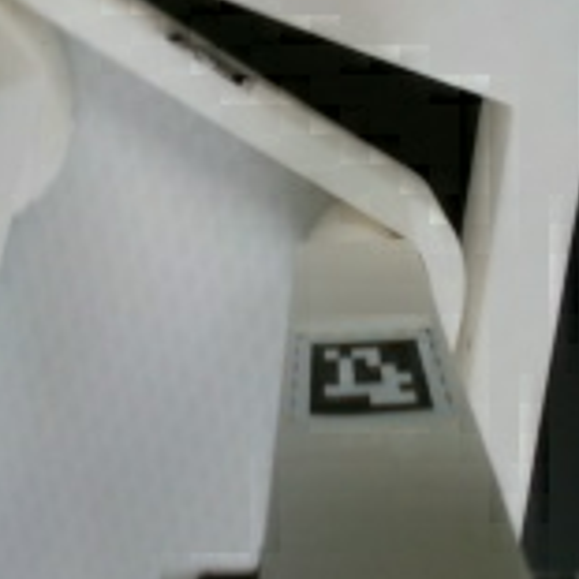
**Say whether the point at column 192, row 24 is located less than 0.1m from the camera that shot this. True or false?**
false

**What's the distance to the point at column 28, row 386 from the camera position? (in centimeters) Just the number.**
19.1

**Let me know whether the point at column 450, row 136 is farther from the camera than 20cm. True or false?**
false

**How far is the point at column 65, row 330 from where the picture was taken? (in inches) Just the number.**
7.4

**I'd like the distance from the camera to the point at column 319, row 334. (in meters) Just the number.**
0.103

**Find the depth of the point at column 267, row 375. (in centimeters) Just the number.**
18.5

